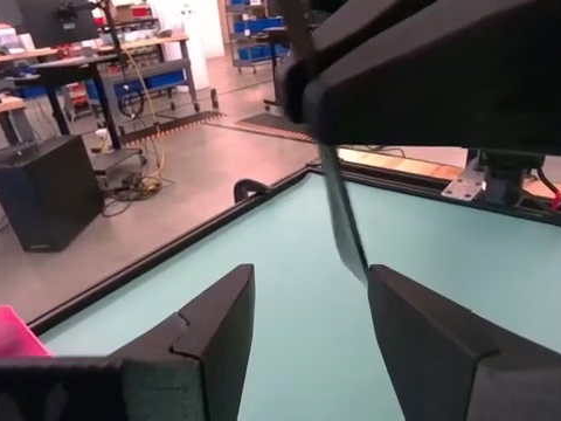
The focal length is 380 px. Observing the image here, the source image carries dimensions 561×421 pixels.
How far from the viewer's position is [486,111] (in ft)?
0.244

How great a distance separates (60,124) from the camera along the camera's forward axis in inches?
115.28

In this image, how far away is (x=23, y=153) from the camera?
7.301 ft

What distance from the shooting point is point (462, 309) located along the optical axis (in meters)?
0.077

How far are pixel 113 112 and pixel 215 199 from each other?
161.8 cm

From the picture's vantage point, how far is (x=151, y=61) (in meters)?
4.436

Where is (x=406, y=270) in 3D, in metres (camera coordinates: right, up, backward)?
(0.168, -0.081, -0.506)

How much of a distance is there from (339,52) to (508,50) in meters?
0.030

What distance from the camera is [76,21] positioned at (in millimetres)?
2850

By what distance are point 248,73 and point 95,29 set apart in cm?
293.2

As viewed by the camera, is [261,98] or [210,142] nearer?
[210,142]

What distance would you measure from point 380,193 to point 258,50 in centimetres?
536.8

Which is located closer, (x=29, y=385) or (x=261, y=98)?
(x=29, y=385)

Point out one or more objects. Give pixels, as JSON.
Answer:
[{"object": "thin dark strip", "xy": [343, 216]}]

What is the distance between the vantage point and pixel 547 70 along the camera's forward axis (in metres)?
0.074

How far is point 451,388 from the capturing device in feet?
0.211

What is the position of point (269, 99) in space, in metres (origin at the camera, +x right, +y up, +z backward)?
(-0.144, 1.415, -4.864)

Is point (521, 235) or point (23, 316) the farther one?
point (23, 316)
